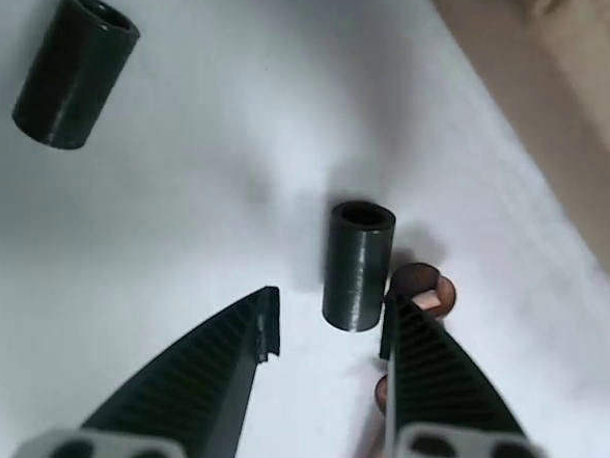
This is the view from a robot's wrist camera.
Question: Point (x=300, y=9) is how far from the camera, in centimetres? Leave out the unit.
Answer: 10.7

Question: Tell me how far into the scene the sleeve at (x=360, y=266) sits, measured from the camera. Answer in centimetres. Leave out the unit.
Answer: 11.7

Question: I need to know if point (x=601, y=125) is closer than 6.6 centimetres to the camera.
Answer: No.

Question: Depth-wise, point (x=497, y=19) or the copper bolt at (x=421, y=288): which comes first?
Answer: point (x=497, y=19)

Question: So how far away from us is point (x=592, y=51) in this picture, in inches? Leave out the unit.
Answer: 4.2

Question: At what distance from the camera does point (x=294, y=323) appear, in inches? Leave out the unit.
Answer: 5.8

